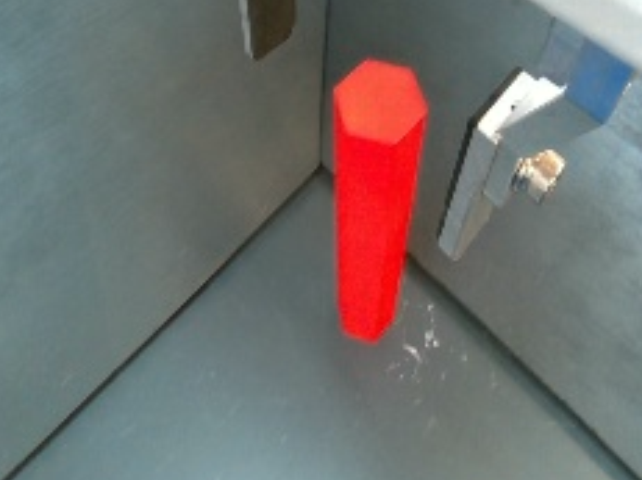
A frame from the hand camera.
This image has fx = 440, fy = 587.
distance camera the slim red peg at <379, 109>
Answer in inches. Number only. 7.4
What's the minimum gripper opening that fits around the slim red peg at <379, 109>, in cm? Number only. 3.7
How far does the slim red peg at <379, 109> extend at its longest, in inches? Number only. 5.9
